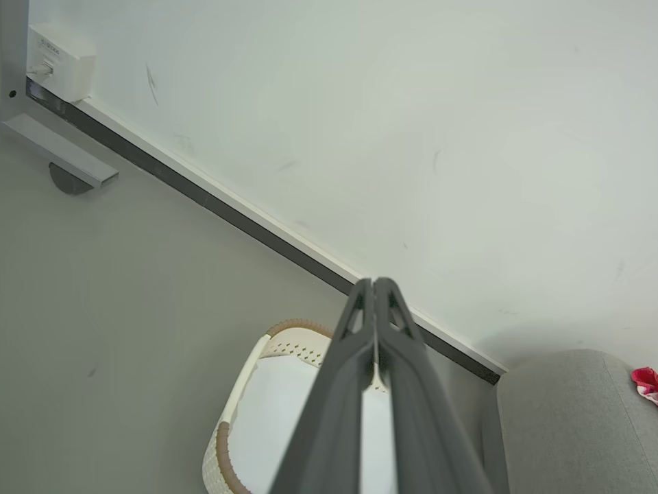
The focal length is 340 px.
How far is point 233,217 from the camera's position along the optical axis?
2.418 feet

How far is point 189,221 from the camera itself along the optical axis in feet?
2.289

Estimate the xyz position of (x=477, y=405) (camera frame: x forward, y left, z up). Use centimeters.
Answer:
(77.3, -36.8, -39.5)

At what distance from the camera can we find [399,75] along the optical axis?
1.691ft

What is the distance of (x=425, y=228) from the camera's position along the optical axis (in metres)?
0.650

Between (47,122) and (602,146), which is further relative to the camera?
(47,122)

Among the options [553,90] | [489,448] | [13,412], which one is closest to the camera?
[13,412]

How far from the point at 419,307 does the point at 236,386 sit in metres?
0.516

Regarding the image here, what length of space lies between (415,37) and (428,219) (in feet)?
0.999

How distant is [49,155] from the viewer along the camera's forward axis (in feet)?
1.819

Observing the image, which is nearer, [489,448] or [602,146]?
[602,146]

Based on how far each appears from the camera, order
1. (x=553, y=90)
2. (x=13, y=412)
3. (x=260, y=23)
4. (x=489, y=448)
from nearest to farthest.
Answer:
1. (x=13, y=412)
2. (x=553, y=90)
3. (x=260, y=23)
4. (x=489, y=448)

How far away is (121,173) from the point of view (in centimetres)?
68.8

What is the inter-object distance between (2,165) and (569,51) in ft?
2.915

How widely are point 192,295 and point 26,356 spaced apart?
0.734 ft

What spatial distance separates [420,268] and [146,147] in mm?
597

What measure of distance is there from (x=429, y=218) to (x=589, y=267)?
0.338 metres

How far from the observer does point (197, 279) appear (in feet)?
2.036

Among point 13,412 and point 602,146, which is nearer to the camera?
point 13,412

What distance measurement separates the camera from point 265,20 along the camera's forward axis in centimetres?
52.2

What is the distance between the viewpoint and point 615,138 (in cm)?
47.7

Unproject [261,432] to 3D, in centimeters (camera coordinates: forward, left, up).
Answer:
(42.3, 8.5, -23.6)

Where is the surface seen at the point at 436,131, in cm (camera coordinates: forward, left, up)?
(54.5, -17.9, 19.2)
